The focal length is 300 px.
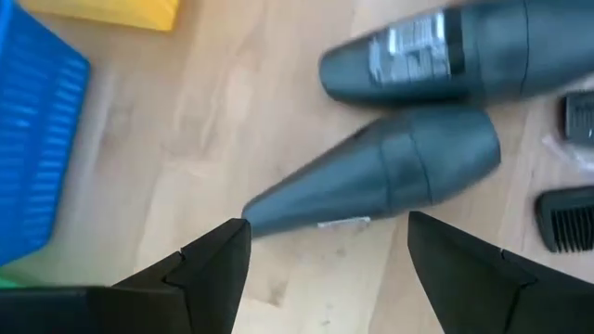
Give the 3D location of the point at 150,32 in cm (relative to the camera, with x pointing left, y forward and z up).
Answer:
(9.2, 18.5, 8.6)

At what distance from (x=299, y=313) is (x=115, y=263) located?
0.114m

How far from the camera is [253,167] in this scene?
0.165 metres

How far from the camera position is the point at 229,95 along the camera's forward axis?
171mm

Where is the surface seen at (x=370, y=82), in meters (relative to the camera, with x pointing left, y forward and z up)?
(-0.031, 0.132, 0.039)

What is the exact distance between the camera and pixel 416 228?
0.099 meters

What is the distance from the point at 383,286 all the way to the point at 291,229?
2.23 inches

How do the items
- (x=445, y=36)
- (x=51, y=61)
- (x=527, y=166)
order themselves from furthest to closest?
(x=51, y=61) > (x=527, y=166) > (x=445, y=36)

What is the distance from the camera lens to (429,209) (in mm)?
146

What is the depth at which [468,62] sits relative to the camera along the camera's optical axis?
0.378 ft

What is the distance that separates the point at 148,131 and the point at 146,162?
0.75 inches

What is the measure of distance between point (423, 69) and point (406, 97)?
0.55 inches

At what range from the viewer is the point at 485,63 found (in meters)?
0.113

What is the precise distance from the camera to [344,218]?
12.7 cm

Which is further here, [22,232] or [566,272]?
[22,232]

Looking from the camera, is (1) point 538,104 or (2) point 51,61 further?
(2) point 51,61

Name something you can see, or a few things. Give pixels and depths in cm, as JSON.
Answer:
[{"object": "dark bottle", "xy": [436, 56], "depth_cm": 11.9}, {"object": "dark grey tube", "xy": [390, 172], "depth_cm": 11.8}]

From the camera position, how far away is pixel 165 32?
0.183 m
